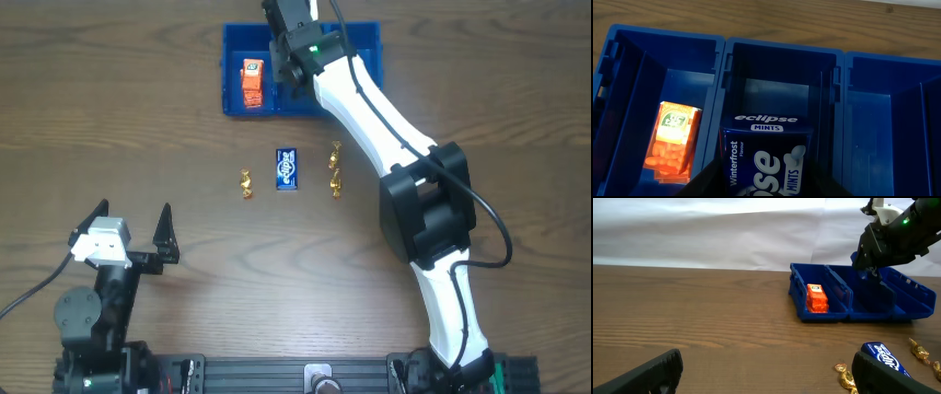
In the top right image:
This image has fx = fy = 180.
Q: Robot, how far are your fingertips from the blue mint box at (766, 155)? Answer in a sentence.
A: Distance is 3.3 cm.
